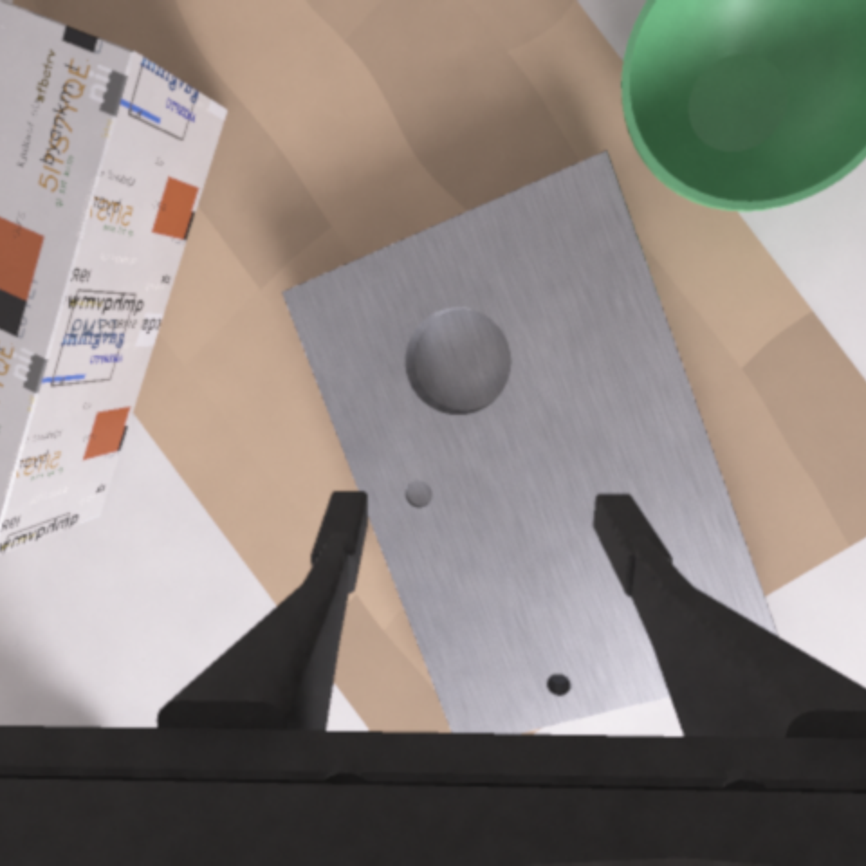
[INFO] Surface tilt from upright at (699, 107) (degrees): 90
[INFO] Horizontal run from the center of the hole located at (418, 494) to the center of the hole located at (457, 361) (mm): 58
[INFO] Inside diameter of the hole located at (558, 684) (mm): 10
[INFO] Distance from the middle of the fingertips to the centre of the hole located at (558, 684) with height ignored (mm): 114
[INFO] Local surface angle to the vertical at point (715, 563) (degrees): 90
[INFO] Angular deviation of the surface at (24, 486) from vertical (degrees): 0
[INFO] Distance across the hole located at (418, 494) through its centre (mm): 12
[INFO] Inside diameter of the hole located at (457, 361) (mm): 44
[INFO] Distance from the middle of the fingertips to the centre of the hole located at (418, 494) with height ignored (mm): 56
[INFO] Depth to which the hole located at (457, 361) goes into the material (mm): 18
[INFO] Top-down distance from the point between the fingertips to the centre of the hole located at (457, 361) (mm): 36
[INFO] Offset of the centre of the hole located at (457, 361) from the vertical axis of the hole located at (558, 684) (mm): 142
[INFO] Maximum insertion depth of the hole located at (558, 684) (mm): 11
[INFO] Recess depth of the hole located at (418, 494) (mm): 4
